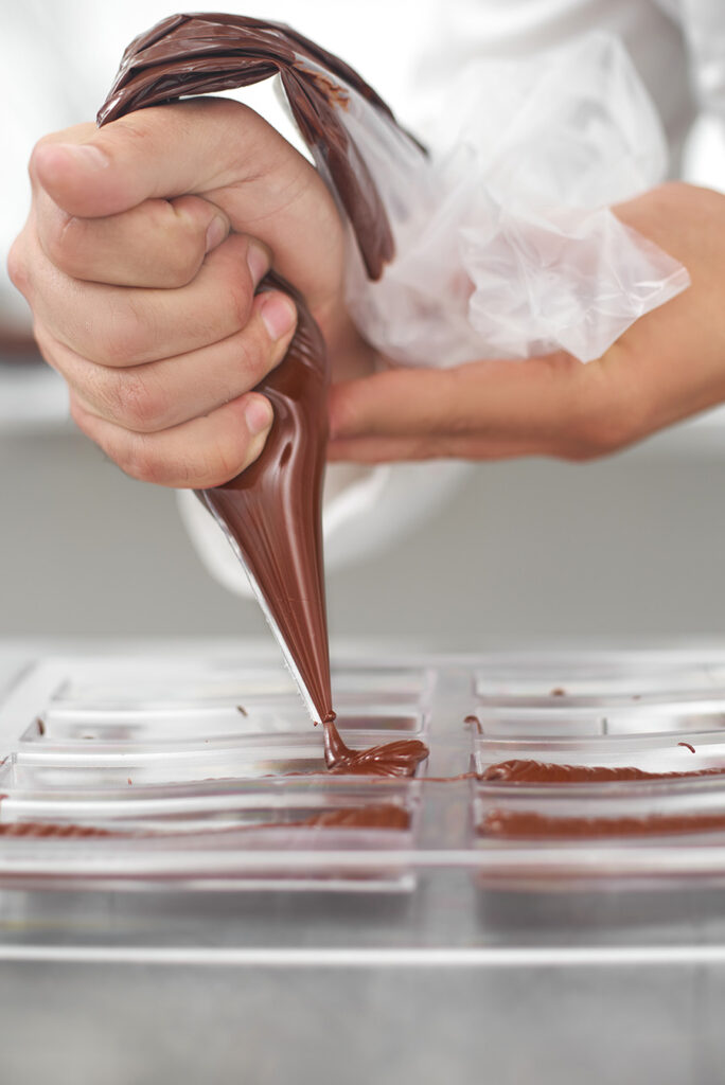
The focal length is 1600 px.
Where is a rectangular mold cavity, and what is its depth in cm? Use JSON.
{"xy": [208, 723], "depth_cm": 43.8}
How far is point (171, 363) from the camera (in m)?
0.393
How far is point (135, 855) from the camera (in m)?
0.349
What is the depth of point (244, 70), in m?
0.377
